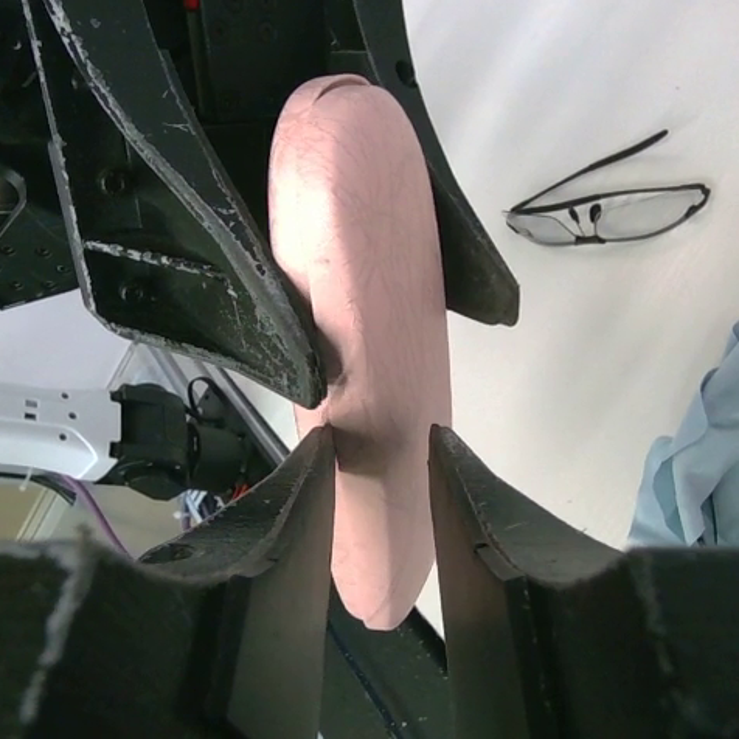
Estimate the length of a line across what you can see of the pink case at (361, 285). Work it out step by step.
Actual size ≈ 14.2 cm
Endpoints: (332, 78), (407, 613)
Size in the image = sqrt((407 - 332)^2 + (613 - 78)^2) = 540 px
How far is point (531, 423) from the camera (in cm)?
42.6
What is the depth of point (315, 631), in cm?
10.1
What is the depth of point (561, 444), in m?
0.41
